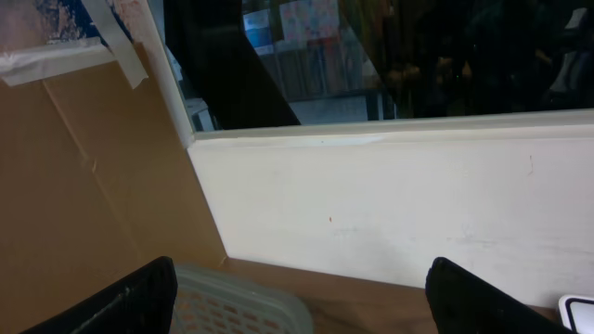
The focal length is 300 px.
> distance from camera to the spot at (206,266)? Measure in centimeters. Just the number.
81.5
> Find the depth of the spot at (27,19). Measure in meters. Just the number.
0.463
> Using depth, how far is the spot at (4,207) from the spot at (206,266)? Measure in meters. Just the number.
0.470
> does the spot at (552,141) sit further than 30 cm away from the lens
yep
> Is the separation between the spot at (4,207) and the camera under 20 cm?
nope
